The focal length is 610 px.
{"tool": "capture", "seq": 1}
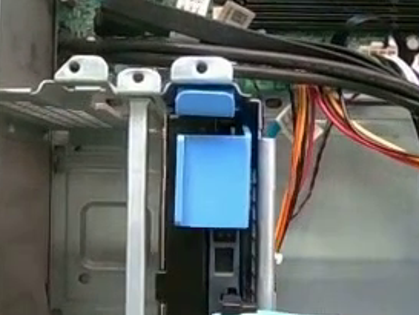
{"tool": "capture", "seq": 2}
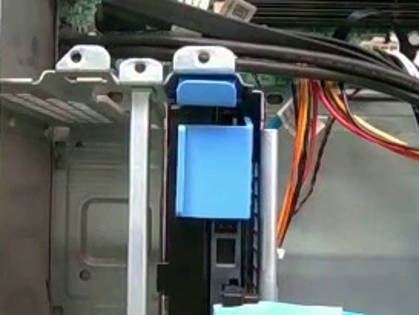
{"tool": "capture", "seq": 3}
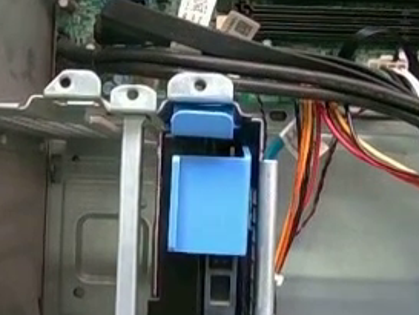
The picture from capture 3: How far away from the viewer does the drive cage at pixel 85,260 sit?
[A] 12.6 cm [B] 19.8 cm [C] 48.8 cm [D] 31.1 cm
[D]
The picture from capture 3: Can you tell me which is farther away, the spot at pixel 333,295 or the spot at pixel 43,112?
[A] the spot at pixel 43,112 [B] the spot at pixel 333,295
[B]
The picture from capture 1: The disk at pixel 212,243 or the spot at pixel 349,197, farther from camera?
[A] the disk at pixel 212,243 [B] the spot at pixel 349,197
[B]
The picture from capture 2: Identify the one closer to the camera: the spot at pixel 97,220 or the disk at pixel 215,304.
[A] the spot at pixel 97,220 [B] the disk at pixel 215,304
[B]
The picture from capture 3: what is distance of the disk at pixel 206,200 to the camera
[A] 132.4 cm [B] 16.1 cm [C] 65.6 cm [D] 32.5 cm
[B]
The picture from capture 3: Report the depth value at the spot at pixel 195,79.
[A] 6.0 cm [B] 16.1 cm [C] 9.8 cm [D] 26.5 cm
[B]
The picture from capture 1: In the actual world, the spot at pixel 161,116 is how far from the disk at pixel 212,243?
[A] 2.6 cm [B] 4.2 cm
[B]
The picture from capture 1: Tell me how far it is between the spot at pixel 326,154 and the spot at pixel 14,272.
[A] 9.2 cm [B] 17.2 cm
[B]
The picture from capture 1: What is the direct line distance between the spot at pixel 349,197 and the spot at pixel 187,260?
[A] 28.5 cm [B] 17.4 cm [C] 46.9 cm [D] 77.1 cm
[B]
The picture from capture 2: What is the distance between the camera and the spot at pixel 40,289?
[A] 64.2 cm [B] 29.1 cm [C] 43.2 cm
[B]
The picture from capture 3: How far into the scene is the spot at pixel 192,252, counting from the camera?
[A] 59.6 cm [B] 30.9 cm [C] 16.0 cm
[C]
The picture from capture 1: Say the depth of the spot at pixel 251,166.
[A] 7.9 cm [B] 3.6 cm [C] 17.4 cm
[C]
